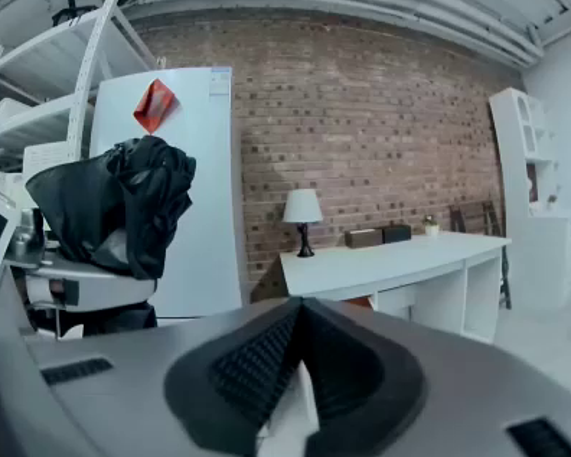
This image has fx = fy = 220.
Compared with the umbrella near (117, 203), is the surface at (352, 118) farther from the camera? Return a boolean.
True
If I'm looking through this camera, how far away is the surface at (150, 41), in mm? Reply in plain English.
The range from the camera to the surface at (150, 41) is 1058 millimetres.
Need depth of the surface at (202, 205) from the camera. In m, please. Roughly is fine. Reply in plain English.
The estimated depth of the surface at (202, 205) from the camera is 0.66 metres.
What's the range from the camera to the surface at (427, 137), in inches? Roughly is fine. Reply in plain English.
The surface at (427, 137) lies at roughly 52 inches from the camera.
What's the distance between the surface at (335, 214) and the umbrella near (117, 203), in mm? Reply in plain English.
The direct distance between the surface at (335, 214) and the umbrella near (117, 203) works out to 1224 millimetres.
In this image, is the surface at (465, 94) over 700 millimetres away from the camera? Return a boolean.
True
